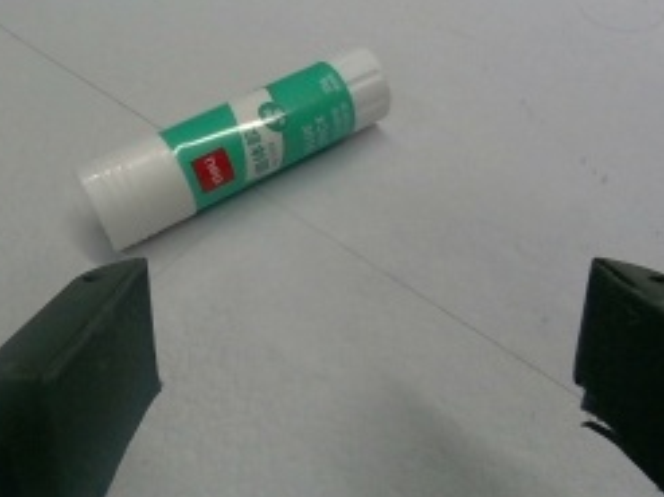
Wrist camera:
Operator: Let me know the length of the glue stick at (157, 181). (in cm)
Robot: 9.5 centimetres.
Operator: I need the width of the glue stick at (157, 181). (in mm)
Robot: 24 millimetres.
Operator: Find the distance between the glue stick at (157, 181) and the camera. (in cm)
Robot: 16.2 centimetres.
